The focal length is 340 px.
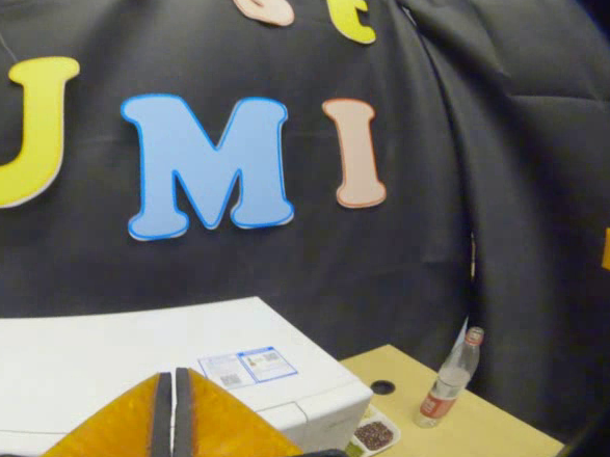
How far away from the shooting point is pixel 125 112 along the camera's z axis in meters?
0.512

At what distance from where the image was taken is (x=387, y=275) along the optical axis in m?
0.917

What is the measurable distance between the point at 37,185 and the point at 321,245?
625 millimetres

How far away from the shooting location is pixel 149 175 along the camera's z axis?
0.552m

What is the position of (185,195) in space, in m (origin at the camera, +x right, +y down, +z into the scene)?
(-0.225, -0.072, 0.597)

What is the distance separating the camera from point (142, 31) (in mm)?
515

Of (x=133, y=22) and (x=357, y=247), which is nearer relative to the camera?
(x=133, y=22)

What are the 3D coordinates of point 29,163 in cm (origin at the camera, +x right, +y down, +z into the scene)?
(-45.3, -13.4, 40.8)

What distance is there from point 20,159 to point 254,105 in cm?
48.7

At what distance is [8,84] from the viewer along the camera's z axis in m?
0.371

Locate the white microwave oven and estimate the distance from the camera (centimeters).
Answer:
(87, 368), 25.3 centimeters

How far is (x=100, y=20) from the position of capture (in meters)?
0.461

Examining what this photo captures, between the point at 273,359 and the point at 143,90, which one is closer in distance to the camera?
the point at 273,359

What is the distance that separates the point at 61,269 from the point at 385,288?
2.636ft

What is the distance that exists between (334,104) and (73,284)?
748 millimetres

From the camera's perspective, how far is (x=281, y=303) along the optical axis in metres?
0.742

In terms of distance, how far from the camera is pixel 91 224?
0.492 metres

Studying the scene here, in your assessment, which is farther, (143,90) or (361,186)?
(361,186)
